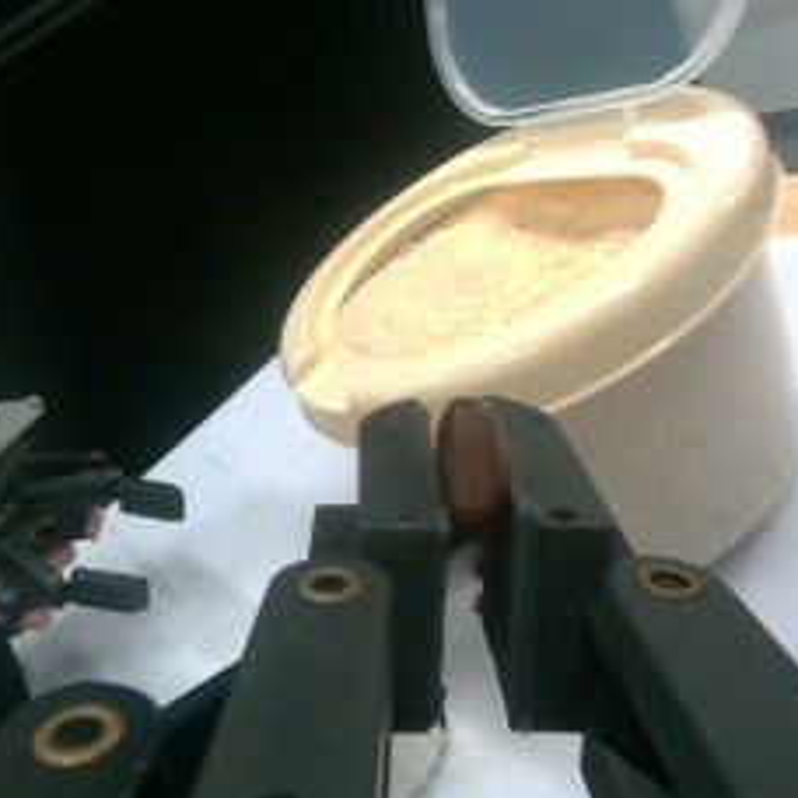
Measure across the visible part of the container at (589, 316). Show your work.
Physical span: about 19.1 cm
Edges: (309, 281), (768, 281)
Span in the image = 768 - 309 = 459 px
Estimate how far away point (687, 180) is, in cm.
25.5
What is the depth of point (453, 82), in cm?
36.6
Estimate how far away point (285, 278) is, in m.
1.402
